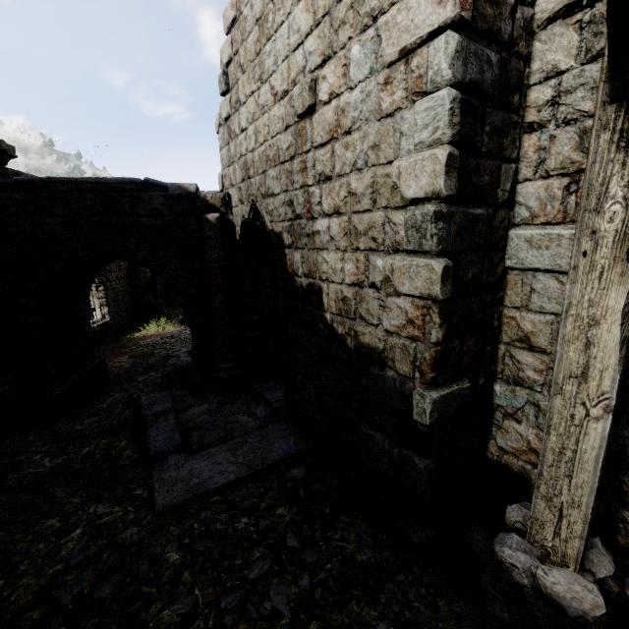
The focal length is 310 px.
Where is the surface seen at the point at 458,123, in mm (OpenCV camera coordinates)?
(1124, -1492, 2455)

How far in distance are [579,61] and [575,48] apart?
12 cm

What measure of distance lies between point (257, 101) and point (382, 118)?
314 cm

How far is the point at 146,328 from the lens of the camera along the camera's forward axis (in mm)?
15703

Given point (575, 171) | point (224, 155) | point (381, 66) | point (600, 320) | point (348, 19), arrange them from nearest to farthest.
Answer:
point (600, 320) < point (575, 171) < point (381, 66) < point (348, 19) < point (224, 155)

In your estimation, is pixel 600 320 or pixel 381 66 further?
pixel 381 66

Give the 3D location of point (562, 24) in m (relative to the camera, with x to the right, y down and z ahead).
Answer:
(2.07, -2.43, 2.63)

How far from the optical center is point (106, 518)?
397 cm

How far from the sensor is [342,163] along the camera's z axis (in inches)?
140

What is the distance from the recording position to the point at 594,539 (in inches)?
84.9

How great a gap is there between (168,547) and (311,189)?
15.0 ft

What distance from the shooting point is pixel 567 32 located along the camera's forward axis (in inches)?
103

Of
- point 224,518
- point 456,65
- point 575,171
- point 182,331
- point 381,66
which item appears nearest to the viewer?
point 456,65

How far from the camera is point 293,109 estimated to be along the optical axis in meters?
4.25

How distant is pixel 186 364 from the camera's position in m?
9.17

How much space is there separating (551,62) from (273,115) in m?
3.44

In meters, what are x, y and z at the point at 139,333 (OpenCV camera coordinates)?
(-8.32, 0.91, 14.91)

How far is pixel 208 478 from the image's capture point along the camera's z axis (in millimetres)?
4441

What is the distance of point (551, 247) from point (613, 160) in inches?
60.7

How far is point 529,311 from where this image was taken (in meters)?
3.17

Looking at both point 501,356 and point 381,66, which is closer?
point 381,66

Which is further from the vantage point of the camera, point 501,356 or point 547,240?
point 501,356

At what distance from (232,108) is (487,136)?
5.16m
